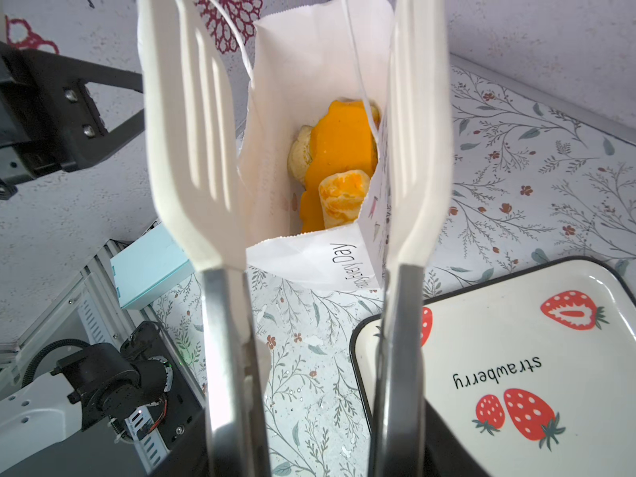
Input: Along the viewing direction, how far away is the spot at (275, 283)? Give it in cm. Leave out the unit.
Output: 46.4
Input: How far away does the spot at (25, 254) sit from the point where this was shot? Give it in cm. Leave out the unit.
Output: 49.6
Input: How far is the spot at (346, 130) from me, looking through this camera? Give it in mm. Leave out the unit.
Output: 302
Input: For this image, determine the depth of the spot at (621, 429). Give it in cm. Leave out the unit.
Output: 30.4
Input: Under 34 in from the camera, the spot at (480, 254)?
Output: Yes
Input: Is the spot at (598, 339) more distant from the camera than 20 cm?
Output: Yes
